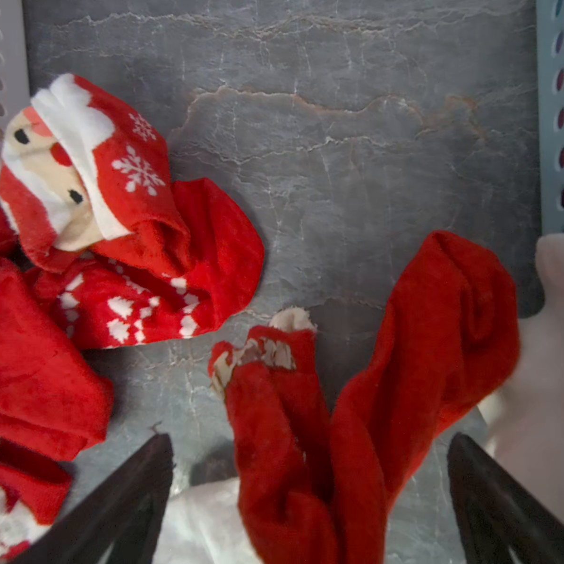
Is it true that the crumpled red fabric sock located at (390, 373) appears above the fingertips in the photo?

Yes.

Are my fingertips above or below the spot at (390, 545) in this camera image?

Above.

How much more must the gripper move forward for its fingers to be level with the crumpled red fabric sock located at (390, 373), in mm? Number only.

27

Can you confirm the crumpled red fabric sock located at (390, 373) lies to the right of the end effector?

Yes.

